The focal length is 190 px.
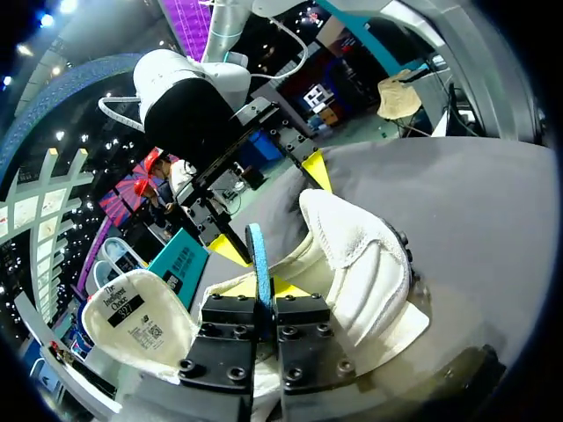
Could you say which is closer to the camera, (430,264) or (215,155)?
(430,264)

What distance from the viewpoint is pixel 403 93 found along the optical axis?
4.353 feet

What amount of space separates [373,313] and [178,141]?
18.2 cm

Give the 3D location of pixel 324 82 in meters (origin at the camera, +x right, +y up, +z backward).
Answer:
(1.315, 3.395, -3.951)

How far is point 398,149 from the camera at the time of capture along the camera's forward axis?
285 millimetres

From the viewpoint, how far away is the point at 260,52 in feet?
12.825

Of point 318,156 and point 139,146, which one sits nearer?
point 318,156

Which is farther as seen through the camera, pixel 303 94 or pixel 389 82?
pixel 303 94

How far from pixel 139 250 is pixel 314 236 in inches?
235.54

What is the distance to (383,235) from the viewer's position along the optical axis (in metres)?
0.085

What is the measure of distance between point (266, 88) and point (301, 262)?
588.0cm

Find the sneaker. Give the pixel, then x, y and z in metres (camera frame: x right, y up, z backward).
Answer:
(361, 255), at (0.043, -0.022, -0.084)

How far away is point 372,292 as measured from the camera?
80 mm

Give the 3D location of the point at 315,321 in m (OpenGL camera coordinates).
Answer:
(0.018, -0.047, -0.068)

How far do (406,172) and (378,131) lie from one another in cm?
283.2

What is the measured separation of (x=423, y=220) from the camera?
0.149 metres

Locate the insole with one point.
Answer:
[259,263]

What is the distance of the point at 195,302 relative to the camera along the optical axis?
39.4 centimetres

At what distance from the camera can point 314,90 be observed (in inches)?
167.25
